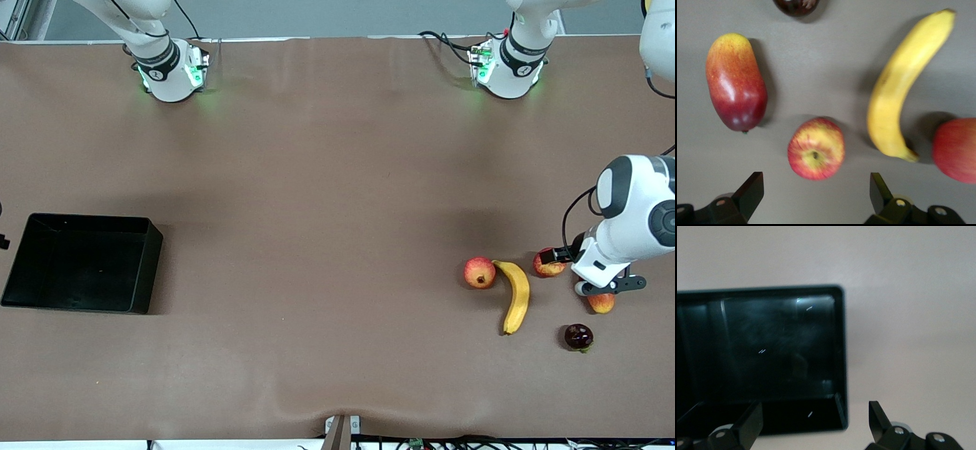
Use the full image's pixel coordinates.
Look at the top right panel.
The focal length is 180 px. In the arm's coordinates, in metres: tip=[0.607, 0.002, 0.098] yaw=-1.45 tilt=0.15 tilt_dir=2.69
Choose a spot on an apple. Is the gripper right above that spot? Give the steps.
Apple: at (816, 148)
Where the gripper would land: (822, 159)
Offset right in the picture ~ -0.006 m
Offset up in the picture ~ 0.013 m
Picture right, in the arm's axes = (cos(yaw), sin(yaw)) = (cos(-1.45), sin(-1.45)) = (0.121, -0.993)
Picture up, in the arm's axes = (-sin(yaw), cos(yaw)) = (0.993, 0.121)
Move = offset right * picture right + offset up * picture up = -0.006 * (0.121, -0.993) + 0.013 * (0.993, 0.121) = (0.012, 0.008) m
New position = tip + move = (0.607, 0.002) + (0.012, 0.008) = (0.619, 0.010) m
Distance to move = sqrt(0.012**2 + 0.008**2) = 0.014 m
Lined up (within 0.02 m)? 0.014 < 0.02, so yes
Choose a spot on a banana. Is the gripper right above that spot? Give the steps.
Banana: at (902, 84)
Where the gripper would land: (822, 159)
Offset right in the picture ~ 0.093 m
Offset up in the picture ~ 0.082 m
Picture right, in the arm's axes = (cos(yaw), sin(yaw)) = (cos(-1.45), sin(-1.45)) = (0.121, -0.993)
Picture up, in the arm's axes = (-sin(yaw), cos(yaw)) = (0.993, 0.121)
Move = offset right * picture right + offset up * picture up = 0.093 * (0.121, -0.993) + 0.082 * (0.993, 0.121) = (0.093, -0.082) m
New position = tip + move = (0.607, 0.002) + (0.093, -0.082) = (0.700, -0.080) m
Distance to move = sqrt(0.093**2 + (-0.082)**2) = 0.124 m
Lined up (within 0.02 m)? 0.124 >= 0.02, so no
